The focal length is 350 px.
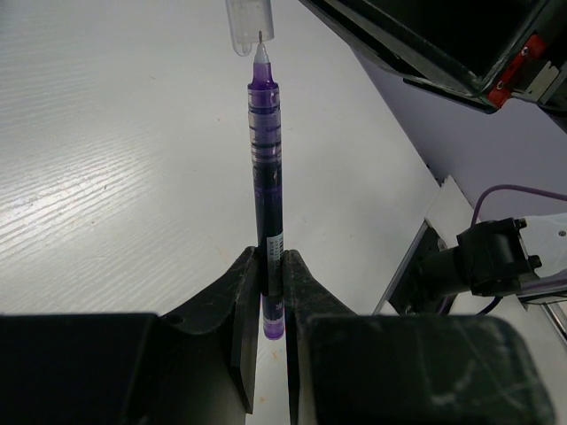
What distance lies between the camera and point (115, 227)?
263 millimetres

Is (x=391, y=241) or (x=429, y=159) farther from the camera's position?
(x=429, y=159)

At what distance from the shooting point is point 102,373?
0.031 meters

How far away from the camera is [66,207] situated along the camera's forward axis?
0.247m

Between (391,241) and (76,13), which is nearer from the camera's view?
(76,13)

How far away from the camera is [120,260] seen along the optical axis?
0.257m

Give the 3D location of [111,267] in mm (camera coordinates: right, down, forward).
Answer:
(-128, 37, 252)

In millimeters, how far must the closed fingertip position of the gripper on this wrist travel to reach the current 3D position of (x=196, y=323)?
80

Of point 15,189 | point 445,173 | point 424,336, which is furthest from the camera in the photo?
point 445,173

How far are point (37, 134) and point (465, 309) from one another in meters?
0.605

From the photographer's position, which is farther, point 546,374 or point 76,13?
point 546,374

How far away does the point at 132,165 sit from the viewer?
29.1 cm

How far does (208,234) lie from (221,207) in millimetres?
32

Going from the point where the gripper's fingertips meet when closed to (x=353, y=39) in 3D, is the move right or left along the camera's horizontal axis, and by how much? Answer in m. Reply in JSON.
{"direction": "right", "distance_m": 0.028}

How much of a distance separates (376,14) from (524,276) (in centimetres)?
40.4

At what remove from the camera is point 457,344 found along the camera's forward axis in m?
0.032

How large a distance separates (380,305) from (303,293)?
0.365 metres

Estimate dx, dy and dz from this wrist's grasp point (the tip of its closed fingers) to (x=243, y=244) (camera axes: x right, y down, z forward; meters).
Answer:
(-0.035, 0.010, 0.183)

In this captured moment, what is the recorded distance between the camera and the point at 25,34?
0.894 feet

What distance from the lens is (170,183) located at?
1.006ft

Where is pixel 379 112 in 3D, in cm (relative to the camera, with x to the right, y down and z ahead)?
(16.9, -18.9, 62.3)

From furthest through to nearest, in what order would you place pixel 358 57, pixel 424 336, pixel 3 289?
1. pixel 358 57
2. pixel 3 289
3. pixel 424 336

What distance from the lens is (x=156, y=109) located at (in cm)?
32.5

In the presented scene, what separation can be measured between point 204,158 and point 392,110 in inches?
19.75

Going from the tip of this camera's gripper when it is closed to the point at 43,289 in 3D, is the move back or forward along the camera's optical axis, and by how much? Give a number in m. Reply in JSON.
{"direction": "forward", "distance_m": 0.072}

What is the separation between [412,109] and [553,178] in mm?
278

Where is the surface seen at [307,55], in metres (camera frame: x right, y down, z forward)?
(0.034, -0.253, 0.537)
